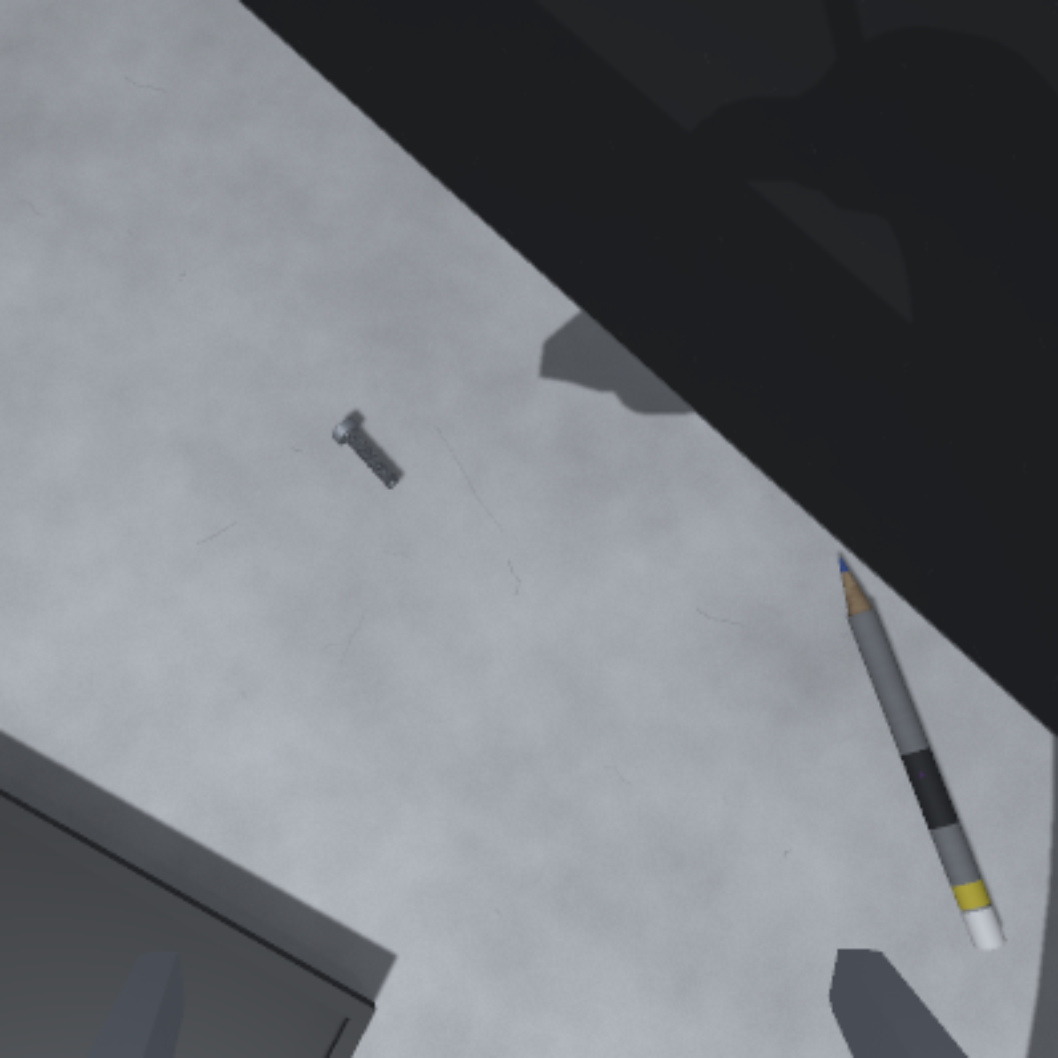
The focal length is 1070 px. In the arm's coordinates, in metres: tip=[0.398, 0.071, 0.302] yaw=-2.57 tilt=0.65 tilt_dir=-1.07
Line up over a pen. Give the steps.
Pen: pixel (921, 769)
Spot straight below the gripper: (403, 909)
Gap right in the image ≈ 0.168 m
Gap up in the image ≈ 0.044 m
Image right, in the arm's axes = (cos(yaw), sin(yaw)) = (cos(-2.57), sin(-2.57)) = (-0.841, -0.541)
Image up, in the arm's axes = (-sin(yaw), cos(yaw)) = (0.541, -0.841)
Move = gap right × image right + gap up × image up = 0.168 × (-0.841, -0.541) + 0.044 × (0.541, -0.841) = (-0.117, -0.128) m
Target = tip + move = (0.398, 0.071) + (-0.117, -0.128) = (0.281, -0.057) m
Length of the move = √((-0.117)² + (-0.128)²) = 0.173 m
Lined up to begin with (within 0.02 m)? 0.173 ≥ 0.02, so no
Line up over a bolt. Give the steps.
Bolt: pixel (362, 450)
Spot straight below the gripper: (403, 909)
Gap right in the image ≈ -0.014 m
Gap up in the image ≈ 0.152 m
Image right, in the arm's axes = (cos(yaw), sin(yaw)) = (cos(-2.57), sin(-2.57)) = (-0.841, -0.541)
Image up, in the arm's axes = (-sin(yaw), cos(yaw)) = (0.541, -0.841)
Move = gap right × image right + gap up × image up = -0.014 × (-0.841, -0.541) + 0.152 × (0.541, -0.841) = (0.094, -0.120) m
Target = tip + move = (0.398, 0.071) + (0.094, -0.120) = (0.492, -0.049) m
Length of the move = √(0.094² + (-0.120)²) = 0.152 m
Lined up to begin with (within 0.02 m)? 0.152 ≥ 0.02, so no
